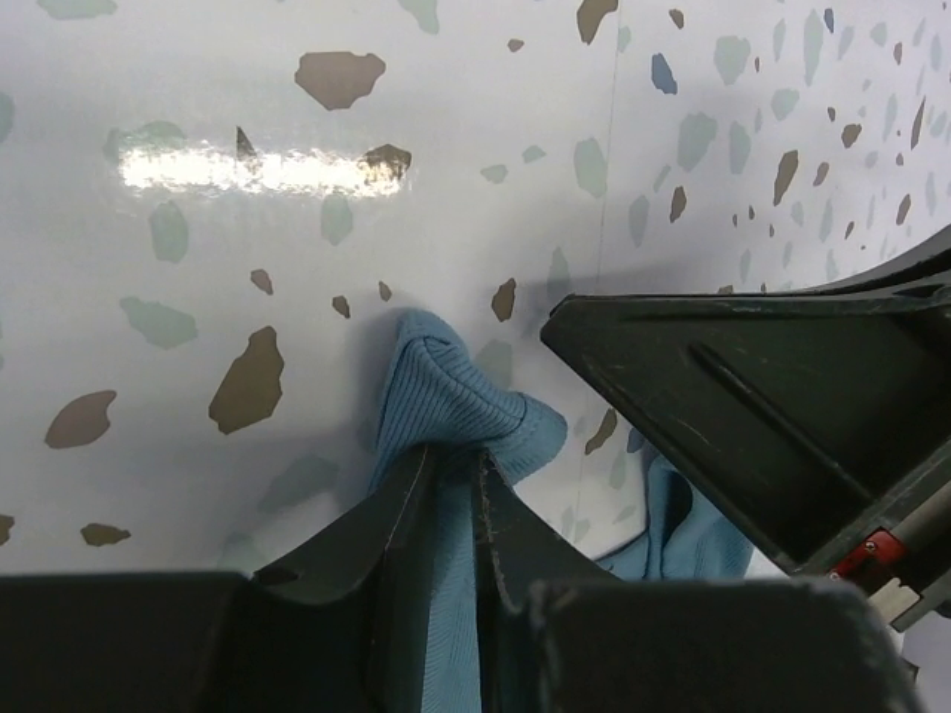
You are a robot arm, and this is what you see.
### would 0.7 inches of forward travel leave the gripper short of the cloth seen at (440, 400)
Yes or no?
No.

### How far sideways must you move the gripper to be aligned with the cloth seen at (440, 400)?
Estimate: 0.1 inches to the left.

